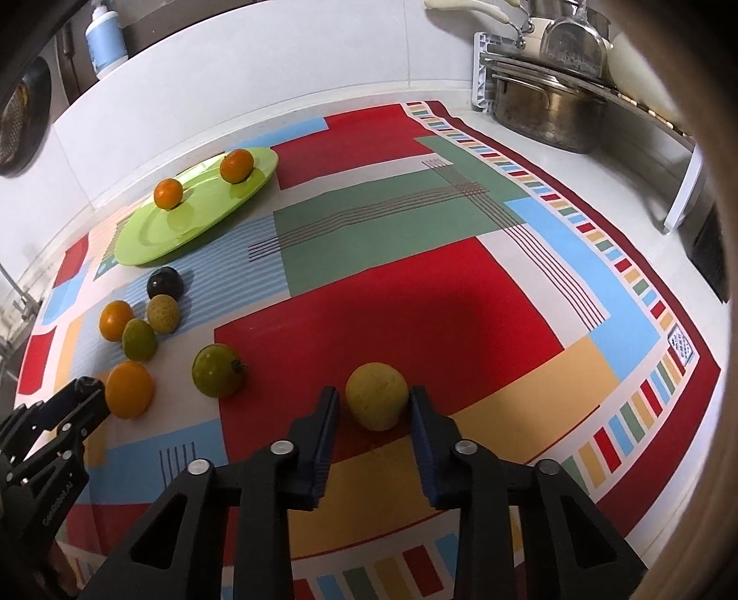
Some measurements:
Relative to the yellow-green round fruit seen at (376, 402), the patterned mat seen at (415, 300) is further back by 0.055 metres.
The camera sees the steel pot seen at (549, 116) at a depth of 0.272 metres.
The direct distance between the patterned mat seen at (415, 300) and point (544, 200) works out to 0.181 metres.
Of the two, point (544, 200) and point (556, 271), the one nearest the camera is point (556, 271).
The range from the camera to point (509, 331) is 0.144 metres.
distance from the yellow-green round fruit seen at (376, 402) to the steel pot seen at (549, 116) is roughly 0.441 metres
